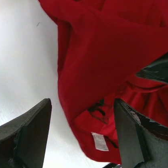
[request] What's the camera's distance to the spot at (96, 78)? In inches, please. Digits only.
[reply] 5.5
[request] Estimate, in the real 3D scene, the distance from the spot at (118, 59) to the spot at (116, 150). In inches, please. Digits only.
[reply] 8.5
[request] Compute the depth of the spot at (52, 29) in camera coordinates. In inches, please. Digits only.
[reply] 13.5
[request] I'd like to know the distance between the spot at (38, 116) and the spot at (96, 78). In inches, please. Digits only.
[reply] 2.2
